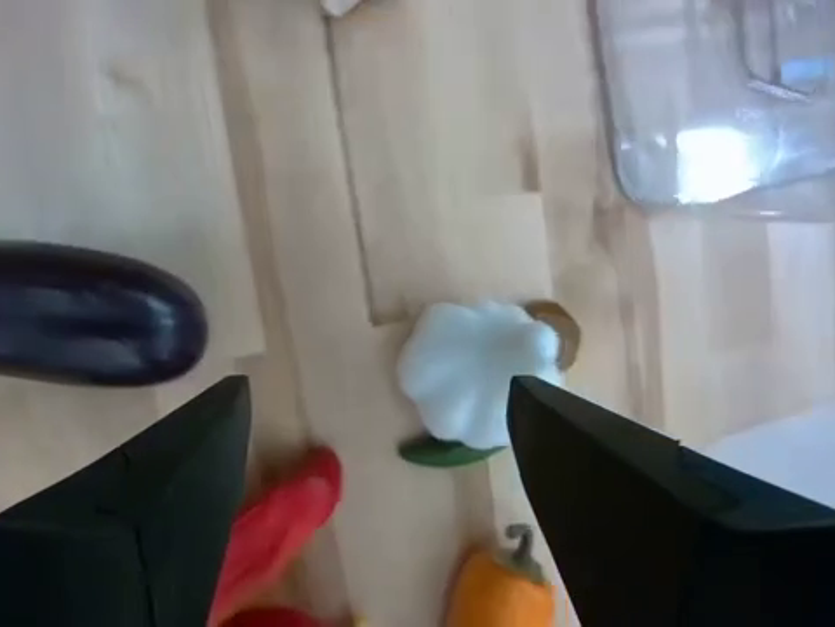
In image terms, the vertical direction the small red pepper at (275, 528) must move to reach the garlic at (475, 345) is up.
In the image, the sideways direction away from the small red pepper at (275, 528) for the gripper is right.
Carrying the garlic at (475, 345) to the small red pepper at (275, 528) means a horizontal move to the left in the frame.
